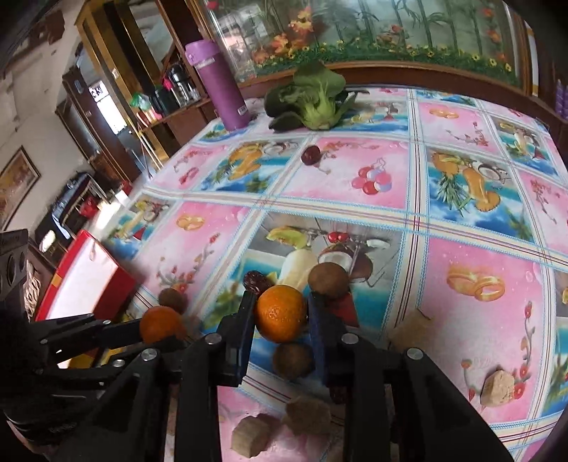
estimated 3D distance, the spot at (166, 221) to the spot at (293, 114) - 24.0 cm
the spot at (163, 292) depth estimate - 16.1 cm
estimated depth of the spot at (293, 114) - 29.0 cm
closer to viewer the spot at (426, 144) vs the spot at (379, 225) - The spot at (379, 225)
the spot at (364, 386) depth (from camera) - 5.3 cm
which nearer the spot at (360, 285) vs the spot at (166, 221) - The spot at (360, 285)
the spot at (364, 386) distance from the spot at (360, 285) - 9.0 cm
